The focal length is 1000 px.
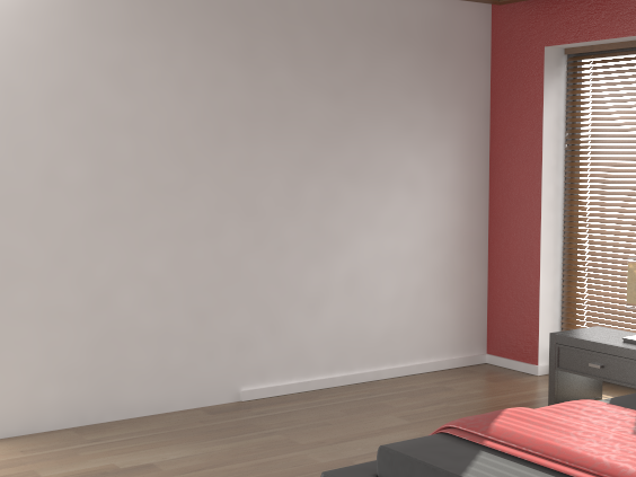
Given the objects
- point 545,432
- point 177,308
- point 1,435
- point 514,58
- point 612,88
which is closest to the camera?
point 545,432

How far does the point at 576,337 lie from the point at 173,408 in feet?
7.41

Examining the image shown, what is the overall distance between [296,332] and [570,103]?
7.45 ft

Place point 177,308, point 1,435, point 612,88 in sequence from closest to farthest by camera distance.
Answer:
1. point 1,435
2. point 177,308
3. point 612,88

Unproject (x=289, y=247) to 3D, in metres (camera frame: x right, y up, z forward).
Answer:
(-0.17, -0.05, 5.91)

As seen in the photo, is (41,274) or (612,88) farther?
(612,88)

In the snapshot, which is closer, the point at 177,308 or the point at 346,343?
the point at 177,308

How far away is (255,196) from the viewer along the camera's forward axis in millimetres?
5765

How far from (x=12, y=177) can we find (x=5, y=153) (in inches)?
4.7

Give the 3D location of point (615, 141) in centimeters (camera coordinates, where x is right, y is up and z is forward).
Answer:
(181, 59, 601)

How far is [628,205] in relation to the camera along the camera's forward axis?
593cm

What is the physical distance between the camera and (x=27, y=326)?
5.12 meters

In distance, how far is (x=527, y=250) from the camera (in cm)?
643

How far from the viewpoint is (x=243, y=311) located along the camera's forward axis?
5774 millimetres

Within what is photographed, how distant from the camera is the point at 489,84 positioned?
21.9 feet

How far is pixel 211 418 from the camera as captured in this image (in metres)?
5.41

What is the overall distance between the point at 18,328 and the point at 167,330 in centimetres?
80

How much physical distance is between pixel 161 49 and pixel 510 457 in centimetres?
297

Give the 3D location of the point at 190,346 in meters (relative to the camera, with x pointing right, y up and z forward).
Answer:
(-0.71, -0.60, 5.61)

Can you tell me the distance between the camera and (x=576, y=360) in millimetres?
5389

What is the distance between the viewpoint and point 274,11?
18.9ft

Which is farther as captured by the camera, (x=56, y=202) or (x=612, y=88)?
(x=612, y=88)

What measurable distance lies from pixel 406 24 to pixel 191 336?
92.8 inches
